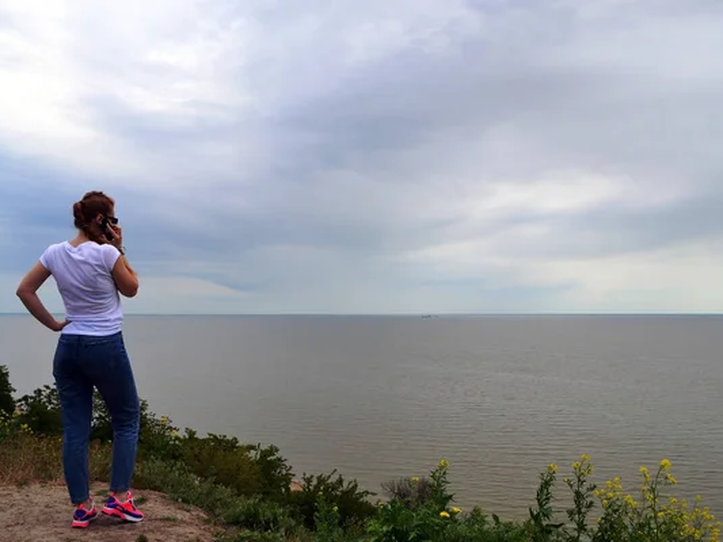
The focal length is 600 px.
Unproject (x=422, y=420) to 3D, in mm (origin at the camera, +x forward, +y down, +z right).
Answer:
(30936, 7790, 3174)

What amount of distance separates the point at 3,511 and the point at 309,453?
1926cm

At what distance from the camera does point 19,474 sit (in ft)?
20.3

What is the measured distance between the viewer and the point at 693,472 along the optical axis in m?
20.7

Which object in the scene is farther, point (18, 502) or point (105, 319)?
point (18, 502)

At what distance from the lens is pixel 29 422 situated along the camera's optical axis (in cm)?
978

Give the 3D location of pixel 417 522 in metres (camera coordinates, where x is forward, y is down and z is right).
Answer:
(4.52, 1.91, 0.42)

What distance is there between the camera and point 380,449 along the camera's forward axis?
24.3 metres

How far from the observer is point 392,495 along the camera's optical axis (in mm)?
12860

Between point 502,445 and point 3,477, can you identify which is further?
point 502,445

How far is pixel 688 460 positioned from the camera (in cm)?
2265

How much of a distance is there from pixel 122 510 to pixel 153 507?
82 centimetres

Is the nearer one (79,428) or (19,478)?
(79,428)

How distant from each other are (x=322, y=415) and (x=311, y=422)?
2.18 m

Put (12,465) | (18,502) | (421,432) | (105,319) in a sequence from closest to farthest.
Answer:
1. (105,319)
2. (18,502)
3. (12,465)
4. (421,432)

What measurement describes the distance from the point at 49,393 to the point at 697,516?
10.6 metres

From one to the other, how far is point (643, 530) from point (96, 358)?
5.92 meters

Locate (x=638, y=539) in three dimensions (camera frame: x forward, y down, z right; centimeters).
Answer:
(607, 276, 283)

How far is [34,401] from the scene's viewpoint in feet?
34.5

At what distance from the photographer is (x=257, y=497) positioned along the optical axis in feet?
20.5

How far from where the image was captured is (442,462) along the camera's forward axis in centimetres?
658

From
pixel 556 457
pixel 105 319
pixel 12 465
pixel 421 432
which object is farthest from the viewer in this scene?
pixel 421 432

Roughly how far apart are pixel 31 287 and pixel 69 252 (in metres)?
0.42
